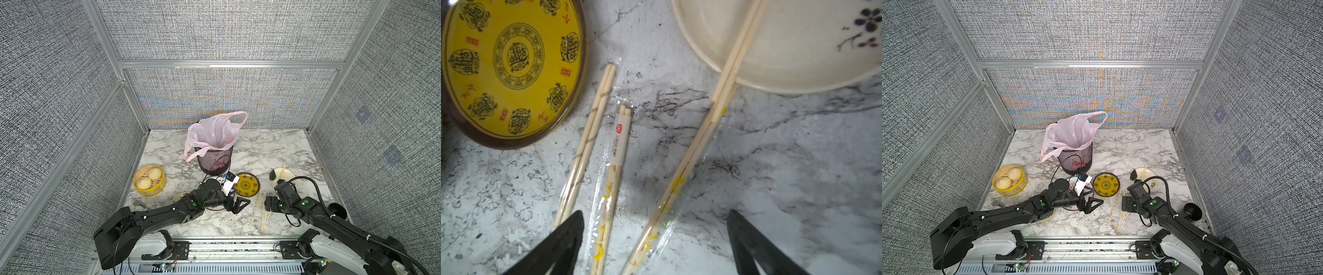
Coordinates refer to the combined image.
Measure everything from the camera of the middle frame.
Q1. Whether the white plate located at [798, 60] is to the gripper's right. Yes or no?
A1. yes

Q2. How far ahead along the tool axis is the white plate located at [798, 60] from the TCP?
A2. 5.2 centimetres

